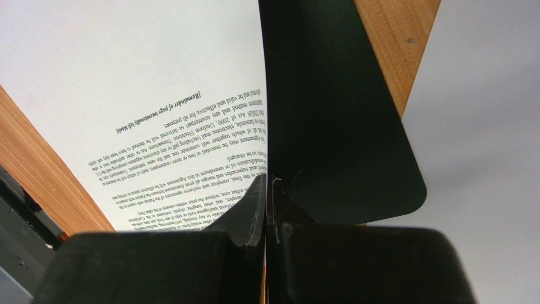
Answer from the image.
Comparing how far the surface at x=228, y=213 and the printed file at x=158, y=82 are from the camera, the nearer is the surface at x=228, y=213.
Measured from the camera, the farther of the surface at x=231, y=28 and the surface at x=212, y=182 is the surface at x=212, y=182.
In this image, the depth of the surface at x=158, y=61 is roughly 140 mm.
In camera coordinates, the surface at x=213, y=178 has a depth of 165 mm.
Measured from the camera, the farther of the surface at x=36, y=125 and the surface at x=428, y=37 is the surface at x=36, y=125.
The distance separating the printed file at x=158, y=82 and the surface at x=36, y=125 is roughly 119 mm.
